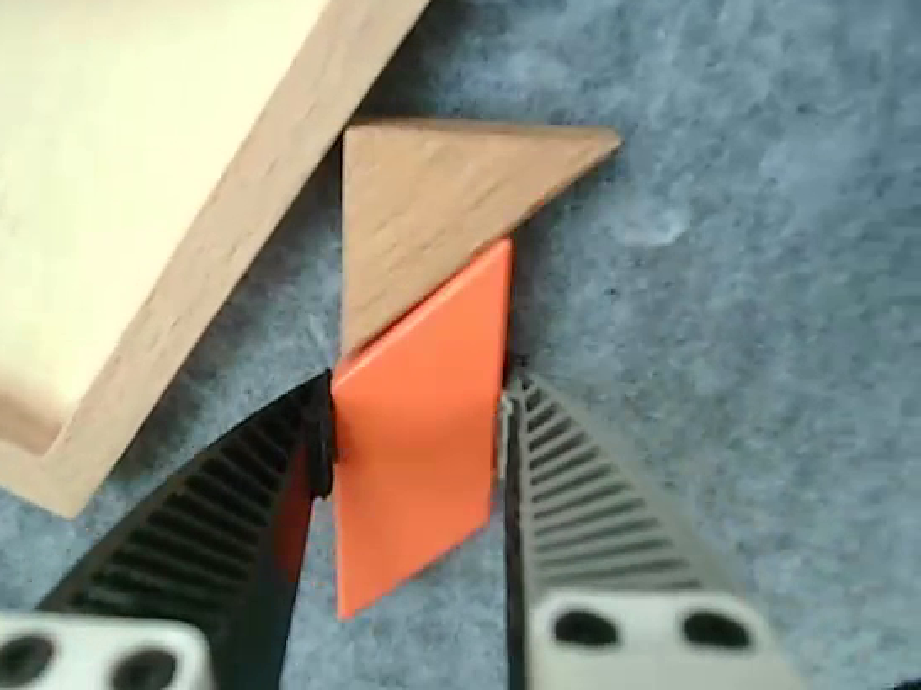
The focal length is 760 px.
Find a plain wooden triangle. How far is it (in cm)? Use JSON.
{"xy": [433, 212], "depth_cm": 10.1}
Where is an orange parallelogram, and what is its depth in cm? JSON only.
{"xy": [418, 473], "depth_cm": 12.2}
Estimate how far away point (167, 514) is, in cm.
9.4
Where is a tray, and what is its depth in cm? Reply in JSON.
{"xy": [298, 135], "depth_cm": 9.8}
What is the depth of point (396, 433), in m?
0.118
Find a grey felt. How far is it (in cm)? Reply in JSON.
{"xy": [751, 135], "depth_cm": 10.5}
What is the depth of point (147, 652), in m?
0.072
